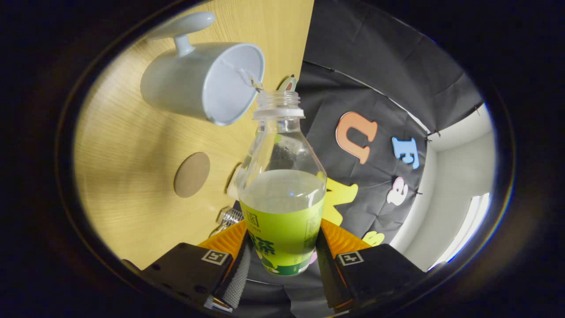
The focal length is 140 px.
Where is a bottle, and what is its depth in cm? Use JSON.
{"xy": [281, 178], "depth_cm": 8.5}
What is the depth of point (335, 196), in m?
0.793
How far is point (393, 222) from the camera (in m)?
0.849
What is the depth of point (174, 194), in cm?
23.8
